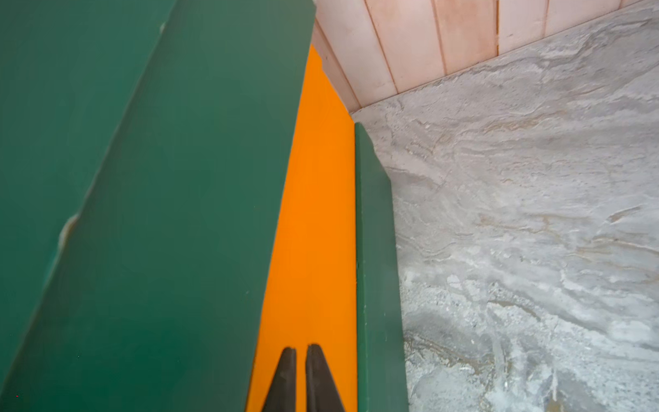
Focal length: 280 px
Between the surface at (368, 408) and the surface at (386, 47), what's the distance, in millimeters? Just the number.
410
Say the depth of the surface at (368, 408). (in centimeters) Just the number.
20.1
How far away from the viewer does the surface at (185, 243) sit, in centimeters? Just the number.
8.6
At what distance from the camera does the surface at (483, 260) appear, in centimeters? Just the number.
30.8
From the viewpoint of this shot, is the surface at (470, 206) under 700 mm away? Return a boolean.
True
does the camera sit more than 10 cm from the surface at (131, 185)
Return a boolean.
False
